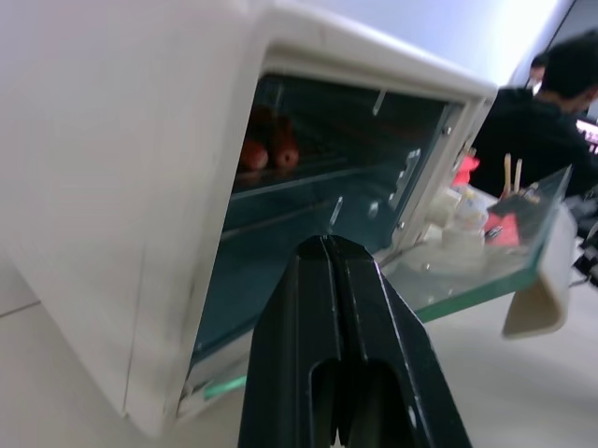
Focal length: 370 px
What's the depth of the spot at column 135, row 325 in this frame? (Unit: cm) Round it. Estimated at 14 cm.
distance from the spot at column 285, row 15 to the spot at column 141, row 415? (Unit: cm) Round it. 18 cm
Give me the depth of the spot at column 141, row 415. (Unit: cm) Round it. About 17 cm.
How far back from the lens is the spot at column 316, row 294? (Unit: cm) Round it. The depth is 7 cm.
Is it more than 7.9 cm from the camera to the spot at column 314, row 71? yes
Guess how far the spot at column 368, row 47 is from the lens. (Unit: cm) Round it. About 14 cm from the camera.
